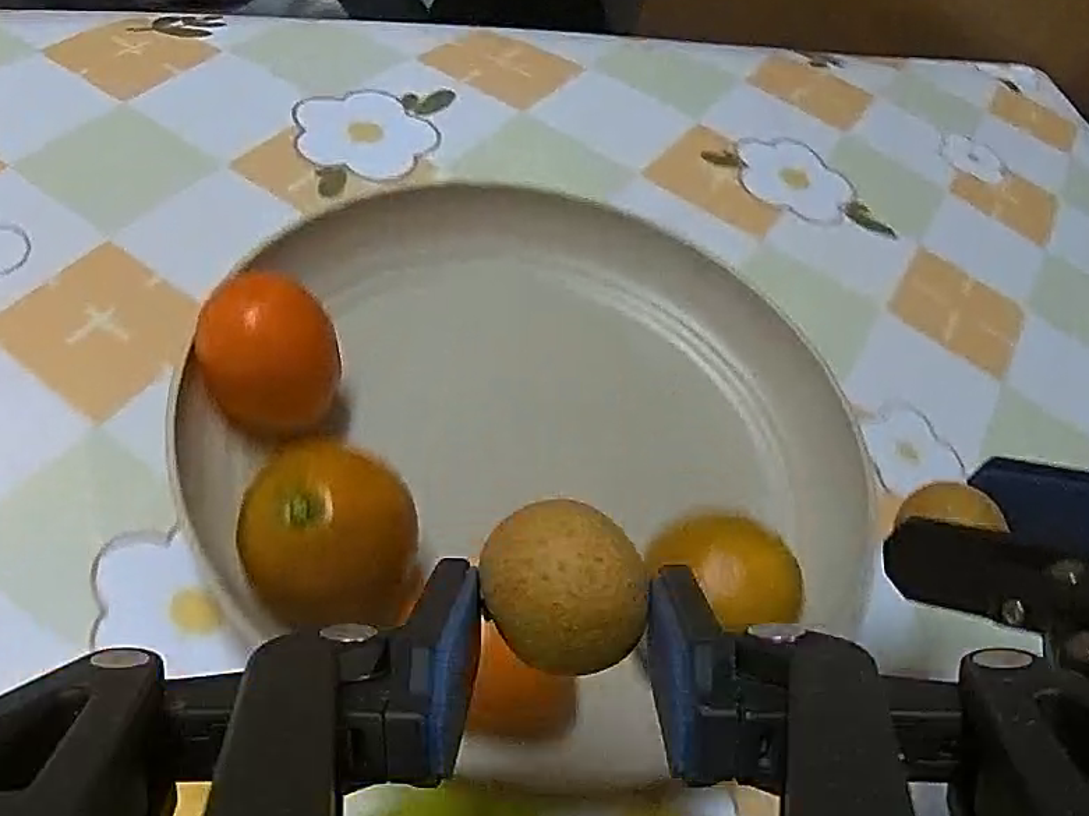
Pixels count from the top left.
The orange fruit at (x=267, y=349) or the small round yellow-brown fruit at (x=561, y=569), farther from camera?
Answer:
the orange fruit
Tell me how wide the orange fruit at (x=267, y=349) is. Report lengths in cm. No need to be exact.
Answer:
4 centimetres
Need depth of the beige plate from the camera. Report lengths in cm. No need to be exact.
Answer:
32 centimetres
